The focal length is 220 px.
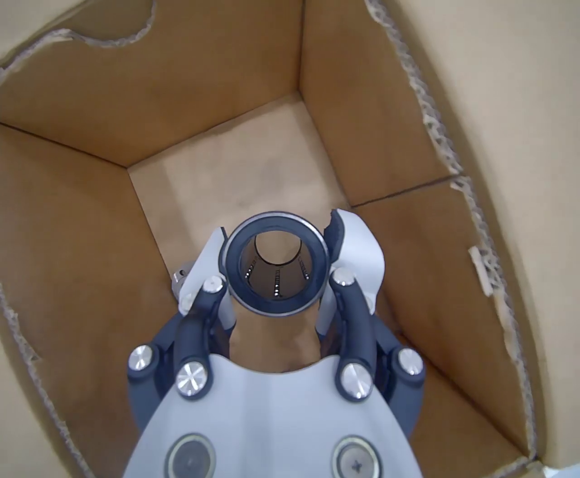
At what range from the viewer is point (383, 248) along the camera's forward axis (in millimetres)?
195

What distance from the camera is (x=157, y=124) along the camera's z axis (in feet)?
0.653

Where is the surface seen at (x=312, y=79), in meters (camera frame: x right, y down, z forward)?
(0.028, -0.134, 0.183)

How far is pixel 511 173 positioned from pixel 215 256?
125 millimetres

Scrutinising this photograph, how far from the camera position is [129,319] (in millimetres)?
174

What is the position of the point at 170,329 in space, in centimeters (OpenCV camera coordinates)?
(-4.1, 3.6, 7.9)

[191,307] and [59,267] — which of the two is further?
[59,267]

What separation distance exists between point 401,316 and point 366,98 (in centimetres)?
19.9

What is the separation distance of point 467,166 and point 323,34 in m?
0.124

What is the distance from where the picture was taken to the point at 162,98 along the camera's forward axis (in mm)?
171

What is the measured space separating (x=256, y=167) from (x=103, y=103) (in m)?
0.137

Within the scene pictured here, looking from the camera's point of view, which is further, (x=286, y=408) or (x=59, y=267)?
(x=59, y=267)

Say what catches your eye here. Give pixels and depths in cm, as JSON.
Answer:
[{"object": "metal sleeve bearing", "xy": [276, 304], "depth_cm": 10.6}]

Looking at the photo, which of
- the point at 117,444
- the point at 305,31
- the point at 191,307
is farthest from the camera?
the point at 305,31

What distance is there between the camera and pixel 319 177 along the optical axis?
0.234 metres

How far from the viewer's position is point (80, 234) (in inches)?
6.35

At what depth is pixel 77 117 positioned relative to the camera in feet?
0.501

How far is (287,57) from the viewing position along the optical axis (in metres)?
0.179
